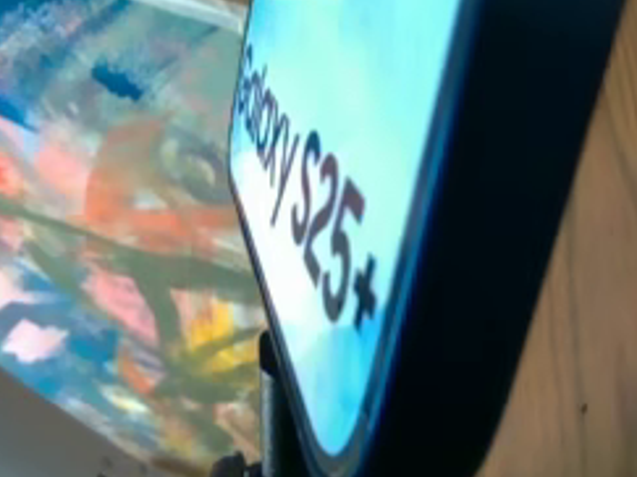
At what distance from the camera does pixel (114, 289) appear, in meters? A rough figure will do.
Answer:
1.25
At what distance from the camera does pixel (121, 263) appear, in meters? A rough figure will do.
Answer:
1.19
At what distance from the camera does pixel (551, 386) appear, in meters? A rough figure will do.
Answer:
0.45
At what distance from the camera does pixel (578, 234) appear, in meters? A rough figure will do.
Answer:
0.47
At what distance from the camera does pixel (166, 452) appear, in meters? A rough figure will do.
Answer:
1.64
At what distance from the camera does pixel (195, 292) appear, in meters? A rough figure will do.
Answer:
1.24
